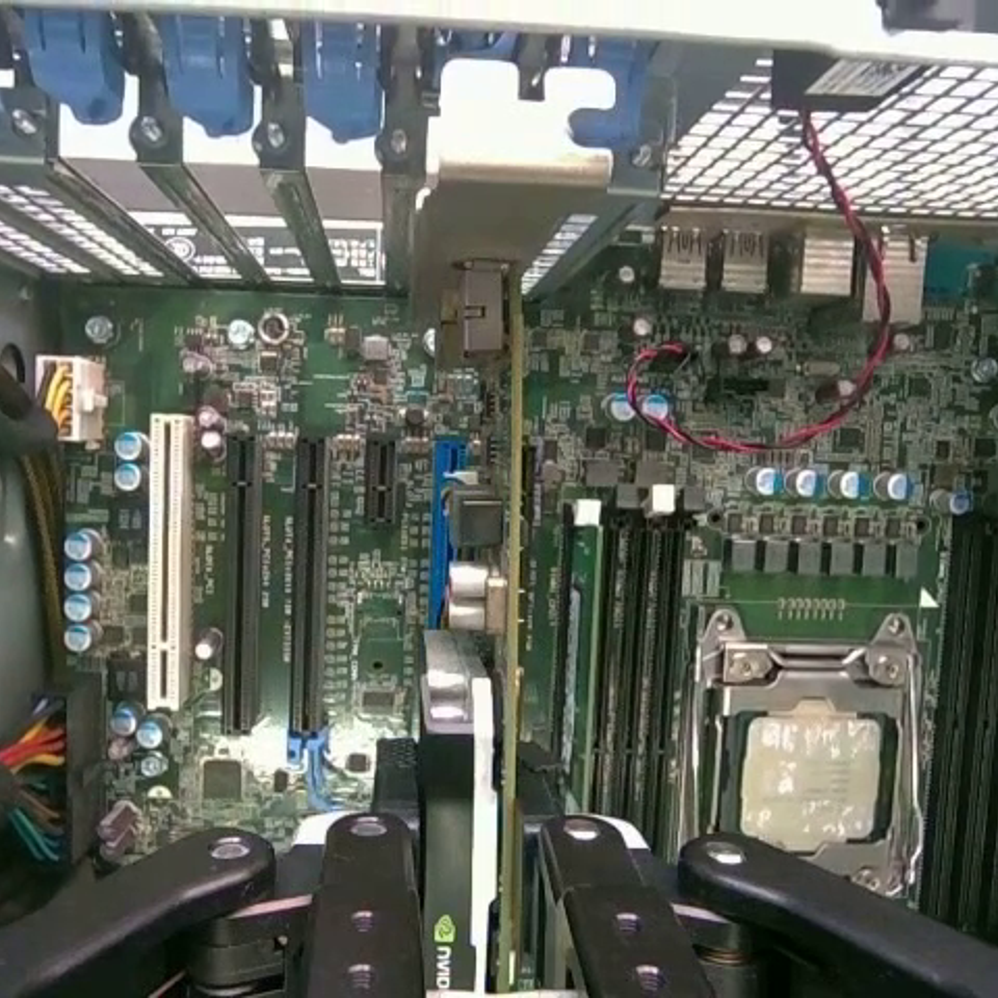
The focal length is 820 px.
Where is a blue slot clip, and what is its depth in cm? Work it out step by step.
Position in the image: (206, 71)
Opposite edges: (168, 79), (247, 70)
Span in pixels = √((247 − 168)² + (79 − 70)²) = 80 px
True span ≈ 1.2 cm
Depth = focal length × true span / span in pixels = 820 × 1.2 / 80 = 12.3 cm
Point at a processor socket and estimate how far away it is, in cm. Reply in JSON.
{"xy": [809, 772], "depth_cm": 25.3}
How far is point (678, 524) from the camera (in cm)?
24.0
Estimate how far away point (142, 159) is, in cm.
13.6
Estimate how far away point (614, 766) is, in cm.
25.5
